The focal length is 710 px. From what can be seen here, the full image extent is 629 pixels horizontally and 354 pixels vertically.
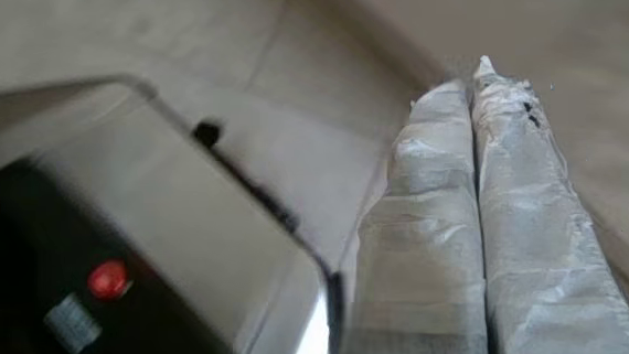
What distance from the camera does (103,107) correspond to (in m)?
0.608

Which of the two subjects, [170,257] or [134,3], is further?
[134,3]

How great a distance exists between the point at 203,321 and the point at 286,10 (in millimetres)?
445

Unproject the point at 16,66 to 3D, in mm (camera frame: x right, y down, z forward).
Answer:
(-357, -135, 917)

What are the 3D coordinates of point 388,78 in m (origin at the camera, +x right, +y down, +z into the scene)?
(0.088, -0.114, 0.825)

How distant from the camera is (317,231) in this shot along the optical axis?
80.9 cm

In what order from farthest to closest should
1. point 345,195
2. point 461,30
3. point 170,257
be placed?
1. point 345,195
2. point 170,257
3. point 461,30

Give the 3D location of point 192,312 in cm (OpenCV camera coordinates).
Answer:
(-8.8, 10.0, 55.7)

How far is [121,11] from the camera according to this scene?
0.910 meters

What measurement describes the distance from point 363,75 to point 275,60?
10.8cm

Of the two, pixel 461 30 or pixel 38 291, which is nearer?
pixel 461 30

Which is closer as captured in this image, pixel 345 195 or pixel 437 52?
pixel 437 52

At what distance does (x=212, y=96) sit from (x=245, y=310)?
0.375 m

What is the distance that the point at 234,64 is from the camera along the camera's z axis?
2.849 feet

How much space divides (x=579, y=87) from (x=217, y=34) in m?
0.571

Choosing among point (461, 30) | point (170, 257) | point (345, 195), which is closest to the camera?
point (461, 30)

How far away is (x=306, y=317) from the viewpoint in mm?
542

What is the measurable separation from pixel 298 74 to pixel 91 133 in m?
0.306

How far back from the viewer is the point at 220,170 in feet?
1.912

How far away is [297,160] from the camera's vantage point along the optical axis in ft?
2.712

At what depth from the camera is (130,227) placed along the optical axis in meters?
0.580

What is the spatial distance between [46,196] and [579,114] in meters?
0.416

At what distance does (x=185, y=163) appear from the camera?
583 mm
